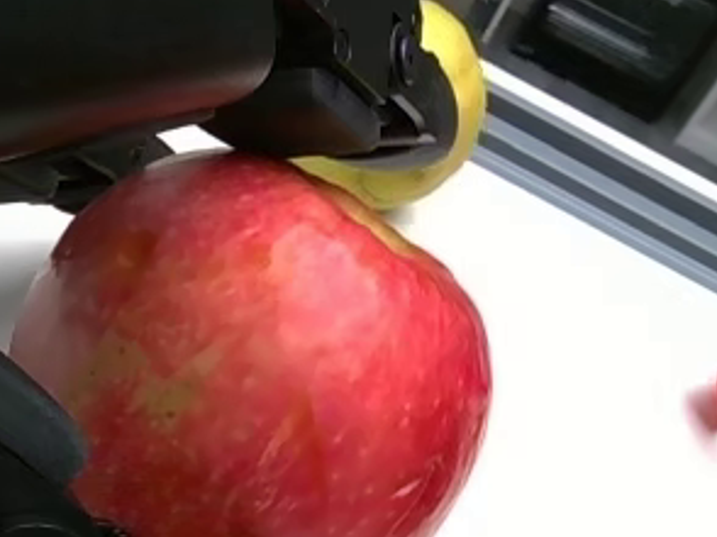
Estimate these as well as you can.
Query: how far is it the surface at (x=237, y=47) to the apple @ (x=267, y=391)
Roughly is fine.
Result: roughly 0.04 m
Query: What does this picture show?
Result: A red apple is seen up close beside black gripper parts, with a yellow fruit behind it on a white surface.
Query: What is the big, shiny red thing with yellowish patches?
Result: It's an apple.
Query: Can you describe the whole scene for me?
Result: A shiny red fruit fills much of the view, with black mechanical gripper parts around it and a rounded yellow object partly hidden behind. They are over a bright white surface with a grey, ridged edge, beyond which it looks darker. A blurry reddish thing just peeks in at the right side.
